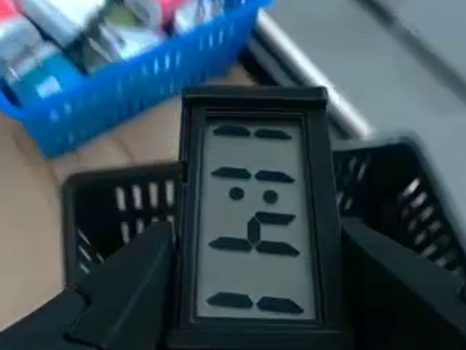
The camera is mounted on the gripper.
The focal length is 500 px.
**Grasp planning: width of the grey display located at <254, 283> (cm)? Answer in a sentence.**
The span of the grey display located at <254, 283> from edge to edge is 2.3 cm.

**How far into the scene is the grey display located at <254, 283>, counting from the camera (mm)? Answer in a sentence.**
The camera is separated from the grey display located at <254, 283> by 99 mm.

